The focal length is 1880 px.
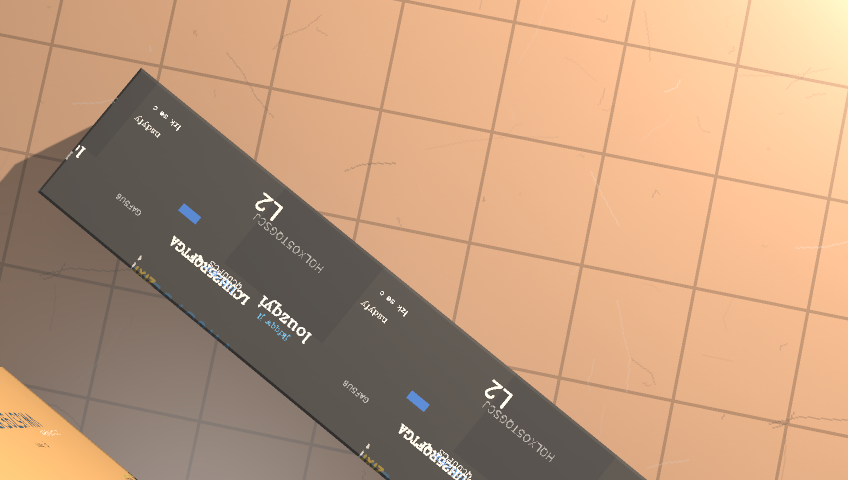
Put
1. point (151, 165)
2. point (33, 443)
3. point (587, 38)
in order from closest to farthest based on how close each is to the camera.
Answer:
point (33, 443)
point (151, 165)
point (587, 38)

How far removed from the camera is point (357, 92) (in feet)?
1.809

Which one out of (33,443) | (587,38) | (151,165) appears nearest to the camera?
(33,443)

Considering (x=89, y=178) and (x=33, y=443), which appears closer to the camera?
(x=33, y=443)

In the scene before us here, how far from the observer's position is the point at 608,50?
1.806 feet

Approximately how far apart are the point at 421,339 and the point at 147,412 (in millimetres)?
90

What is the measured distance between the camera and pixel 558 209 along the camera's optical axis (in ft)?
1.793

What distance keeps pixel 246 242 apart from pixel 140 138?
0.134ft

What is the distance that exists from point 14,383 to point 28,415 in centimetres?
3.2

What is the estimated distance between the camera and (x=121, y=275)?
54.9cm

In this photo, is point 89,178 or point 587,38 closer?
point 89,178

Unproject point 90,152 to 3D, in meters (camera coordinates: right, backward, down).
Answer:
(-0.091, -0.515, -0.024)

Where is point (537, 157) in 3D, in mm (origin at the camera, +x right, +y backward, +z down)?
(33, -548, -24)

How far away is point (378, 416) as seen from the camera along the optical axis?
1.661 ft

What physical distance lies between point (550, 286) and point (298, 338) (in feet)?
0.263

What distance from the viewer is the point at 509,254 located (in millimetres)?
546

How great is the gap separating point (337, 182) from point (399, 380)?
71 millimetres

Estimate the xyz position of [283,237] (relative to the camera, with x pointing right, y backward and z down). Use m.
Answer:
(-0.038, -0.512, -0.001)

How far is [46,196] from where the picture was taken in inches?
20.26

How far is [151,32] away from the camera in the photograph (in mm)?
555

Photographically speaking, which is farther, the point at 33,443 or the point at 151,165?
the point at 151,165

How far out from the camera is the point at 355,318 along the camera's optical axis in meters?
0.509

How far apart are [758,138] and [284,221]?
14.1cm
